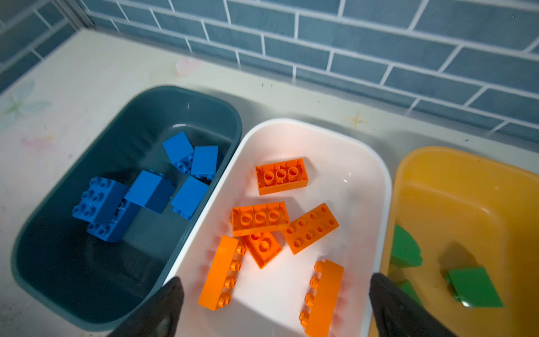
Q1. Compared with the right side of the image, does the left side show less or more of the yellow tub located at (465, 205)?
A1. less

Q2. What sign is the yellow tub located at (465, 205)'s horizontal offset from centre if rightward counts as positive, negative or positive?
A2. positive

